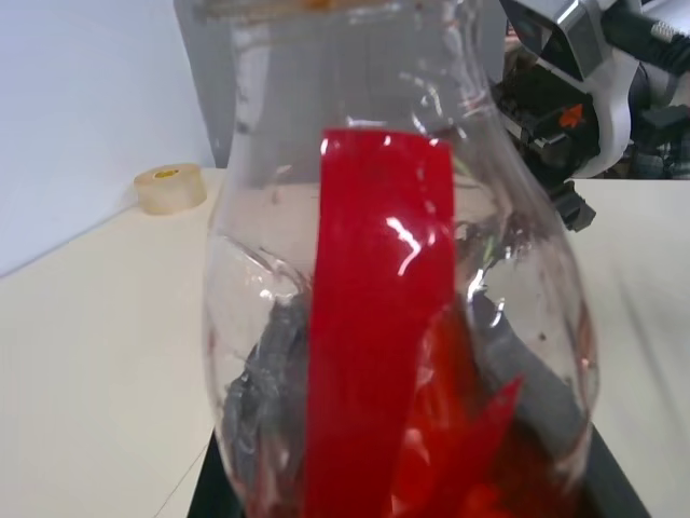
[request] How far is the point at (522, 400) from where the picture was taken? In inches, please. A rough figure will do.
[reply] roughly 3 in
[request] what is distance of the point at (345, 447) to the camera
In inches, please. A rough figure will do.
[reply] roughly 3 in
[request] How far is the point at (510, 406) from me, looking through this camera? In inches, please. A rough figure will do.
[reply] roughly 3 in
[request] Distance of the point at (159, 492) from the lens? In inches, please. A rough figure will do.
[reply] roughly 10 in
[request] Who's closer to the camera, the point at (461, 451) or the point at (188, 474)?
[reply] the point at (461, 451)
[request] How far does the point at (184, 157) lie from the point of view of this shot? In inches, please. A rough figure will do.
[reply] roughly 32 in
[request] How far is the point at (522, 400) from the point at (188, 474)? In inches, please. A rough figure will do.
[reply] roughly 11 in
